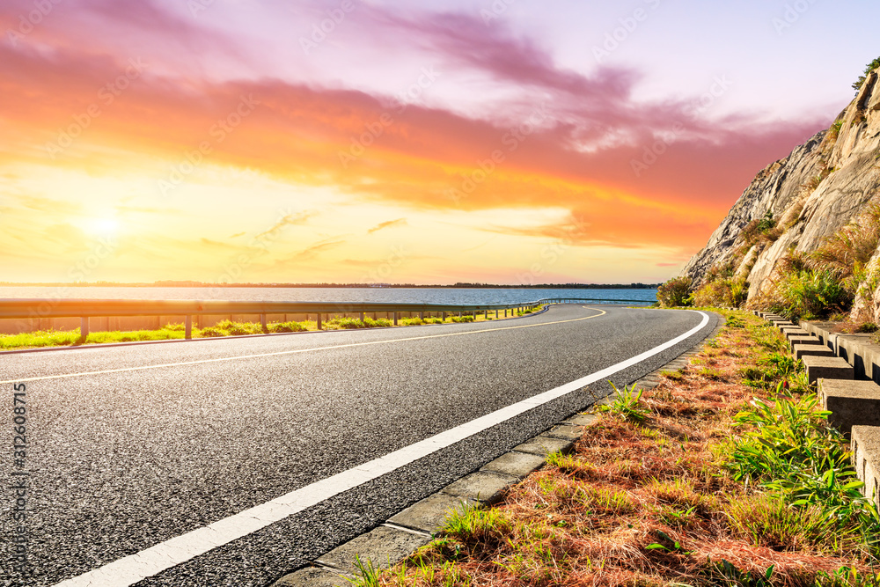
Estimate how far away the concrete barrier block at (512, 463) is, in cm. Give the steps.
Endpoints: (479, 471), (544, 459)
Real size ≈ 40.8 cm
Apparent size = √((544 - 479)² + (471 - 459)²) = 66 px
Focal length ≈ 500 px
Distance from the camera = focal length × real size / apparent size = 500 × 40.8 / 66 = 309.1 cm
